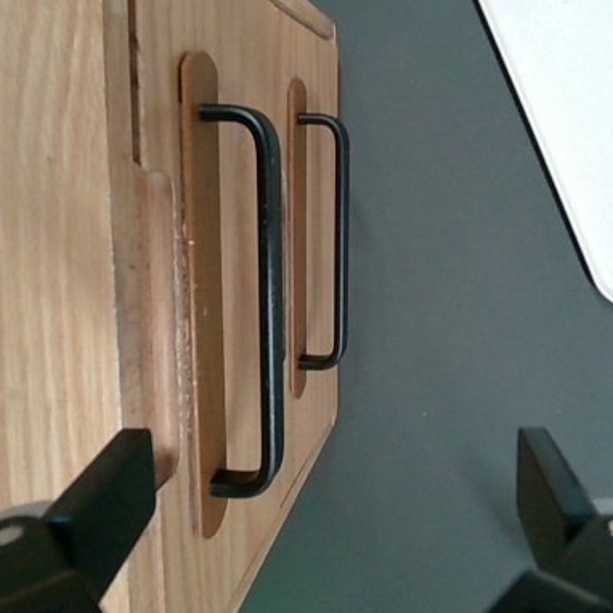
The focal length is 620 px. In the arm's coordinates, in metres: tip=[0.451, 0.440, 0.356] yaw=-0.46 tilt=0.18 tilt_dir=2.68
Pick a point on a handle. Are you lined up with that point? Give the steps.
Handle: pixel (312, 119)
Spot straight below the gripper: (436, 234)
Offset right in the picture: about -0.069 m
Offset up in the picture: about 0.092 m
Picture right, in the arm's axes = (cos(yaw), sin(yaw)) = (cos(-0.46), sin(-0.46)) = (0.896, -0.444)
Picture up, in the arm's axes = (-sin(yaw), cos(yaw)) = (0.444, 0.896)
Move = offset right * picture right + offset up * picture up = -0.069 * (0.896, -0.444) + 0.092 * (0.444, 0.896) = (-0.021, 0.113) m
Goal = tip + move = (0.451, 0.440) + (-0.021, 0.113) = (0.430, 0.553) m
Length of the move = sqrt((-0.021)^2 + 0.113^2) = 0.115 m
Lined up (within 0.02 m)? 0.115 >= 0.02, so no
